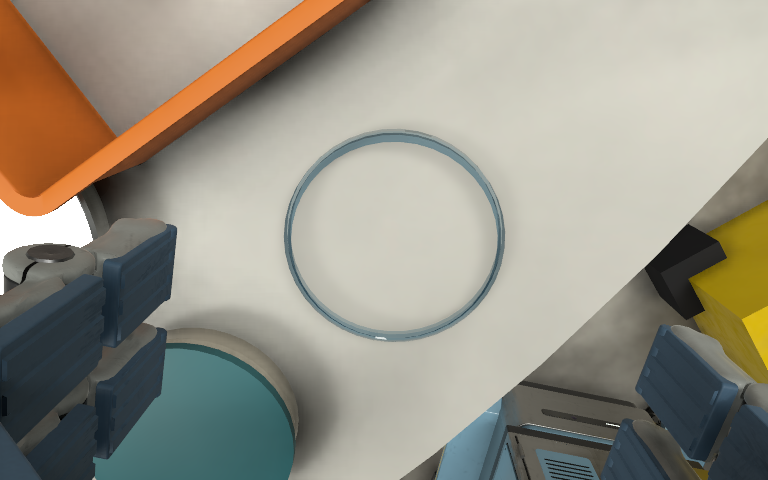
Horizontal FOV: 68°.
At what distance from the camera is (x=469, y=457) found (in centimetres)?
120.2

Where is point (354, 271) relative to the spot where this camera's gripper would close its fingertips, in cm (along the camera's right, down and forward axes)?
(-2.0, -1.4, 15.0)

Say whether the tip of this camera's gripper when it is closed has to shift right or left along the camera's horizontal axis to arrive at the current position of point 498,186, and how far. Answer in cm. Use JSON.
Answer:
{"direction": "right", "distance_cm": 5.2}

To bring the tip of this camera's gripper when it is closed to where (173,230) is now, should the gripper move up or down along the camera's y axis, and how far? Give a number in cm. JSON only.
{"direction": "up", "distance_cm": 3.3}

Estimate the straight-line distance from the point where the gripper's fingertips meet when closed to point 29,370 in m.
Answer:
0.084

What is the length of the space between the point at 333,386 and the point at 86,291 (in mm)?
232

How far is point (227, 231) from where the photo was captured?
0.291 metres

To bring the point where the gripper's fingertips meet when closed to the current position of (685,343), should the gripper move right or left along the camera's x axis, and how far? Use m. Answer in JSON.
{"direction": "right", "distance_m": 0.065}

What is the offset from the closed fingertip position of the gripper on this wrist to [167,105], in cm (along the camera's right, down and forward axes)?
(-7.7, -7.5, 4.3)

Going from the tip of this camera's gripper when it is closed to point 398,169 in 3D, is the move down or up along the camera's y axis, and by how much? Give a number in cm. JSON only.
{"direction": "up", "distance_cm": 6.5}

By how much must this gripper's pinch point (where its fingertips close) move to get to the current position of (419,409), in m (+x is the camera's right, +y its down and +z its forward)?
(0.015, 0.066, 0.175)

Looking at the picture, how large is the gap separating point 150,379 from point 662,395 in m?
0.123

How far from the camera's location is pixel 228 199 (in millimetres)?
286

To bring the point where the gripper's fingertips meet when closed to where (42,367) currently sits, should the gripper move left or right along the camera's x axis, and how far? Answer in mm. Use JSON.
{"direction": "left", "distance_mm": 58}

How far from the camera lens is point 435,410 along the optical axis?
0.320 meters

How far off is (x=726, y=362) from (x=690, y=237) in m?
1.157

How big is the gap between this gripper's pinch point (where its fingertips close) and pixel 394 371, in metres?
0.173

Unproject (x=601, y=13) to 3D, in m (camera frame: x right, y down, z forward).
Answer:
(0.098, -0.102, 0.255)

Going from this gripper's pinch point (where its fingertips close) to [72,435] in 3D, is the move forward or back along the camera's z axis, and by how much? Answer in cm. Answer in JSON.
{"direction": "back", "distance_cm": 4.1}

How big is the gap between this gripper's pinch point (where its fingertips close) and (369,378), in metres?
0.176
